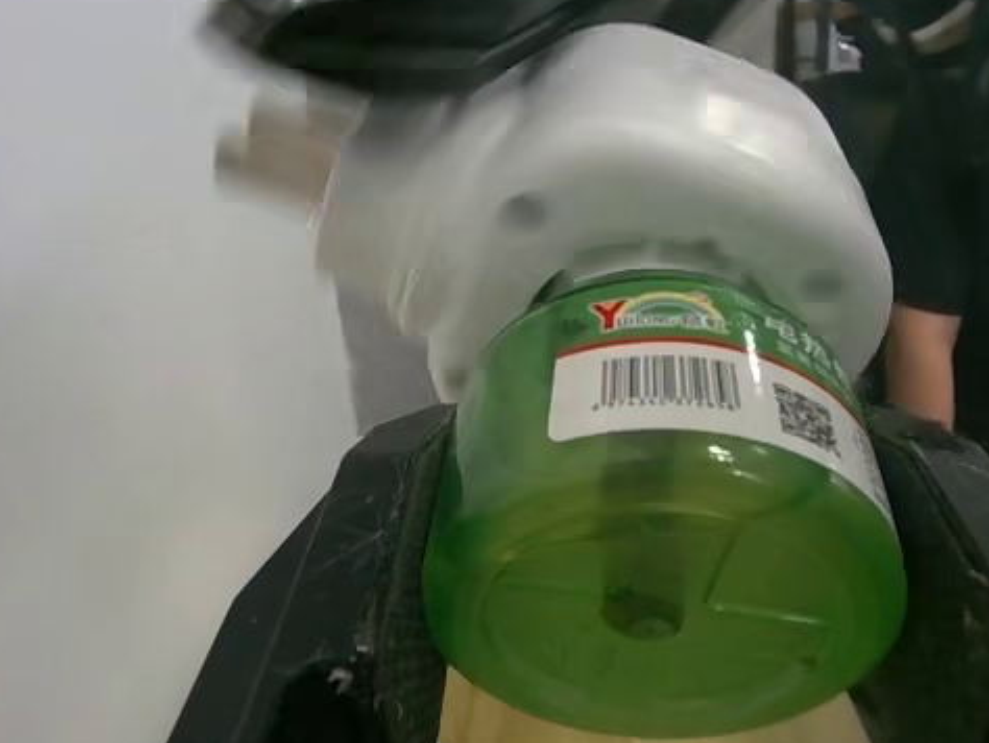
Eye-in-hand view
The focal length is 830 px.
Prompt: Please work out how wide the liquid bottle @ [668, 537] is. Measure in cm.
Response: 3.7

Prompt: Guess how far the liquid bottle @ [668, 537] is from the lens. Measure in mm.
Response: 64

